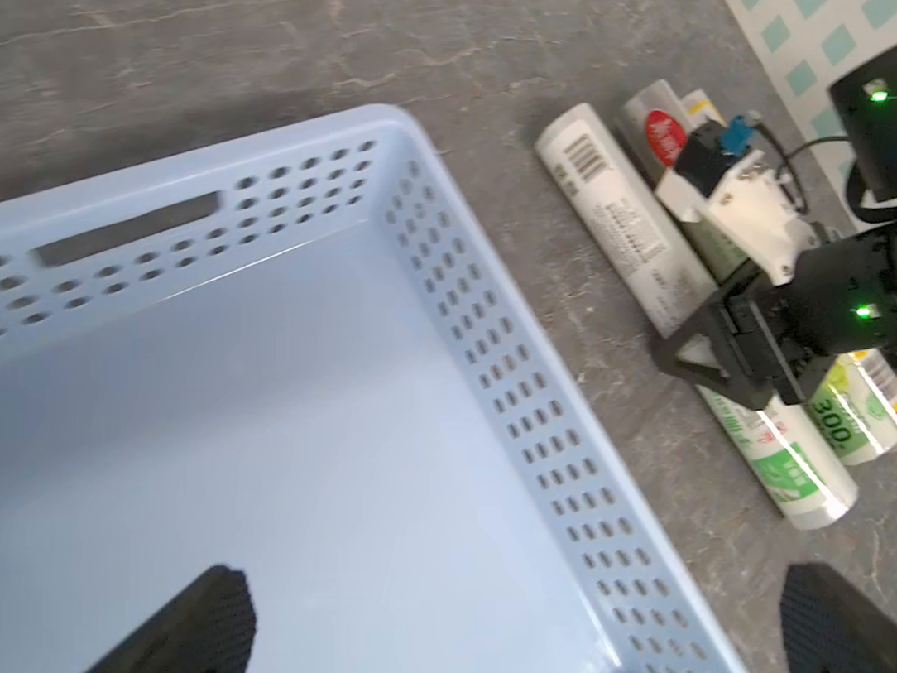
Query: From where this photo was taken, how far away is the basket located at (216, 355)? Measure in cm. Roughly is fine.
Result: 27 cm
Query: Relative to the gripper, how far over to the left or right is the basket located at (216, 355)? Measure in cm. Roughly is fine.
Result: 14 cm left
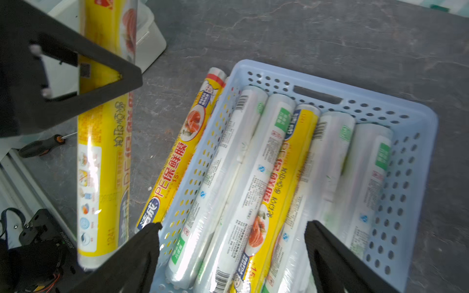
Query: From where this photo was taken, how far away is the white roll located at (237, 221)? Measure in cm. Roughly is fine.
Result: 23 cm
Query: Relative to the gripper, how far over to the left or right is the plastic wrap located at (313, 198)? Measure in cm. Roughly is fine.
Result: 11 cm right
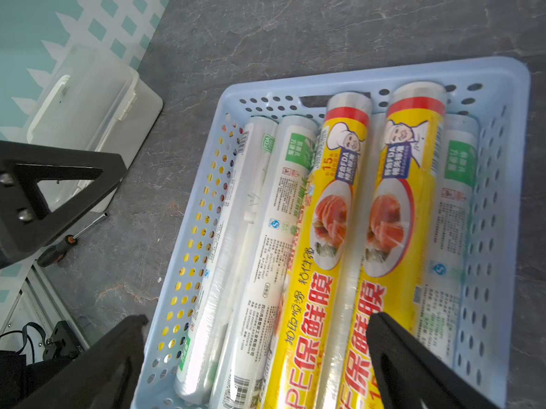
Query: From where this photo was taken, how far away is the basket located at (485, 84)? Measure in cm. Roughly is fine.
Result: 17 cm
Query: Relative to the gripper, how far over to the left or right is the plastic wrap located at (195, 375)? Measure in cm. Roughly is fine.
Result: 6 cm left
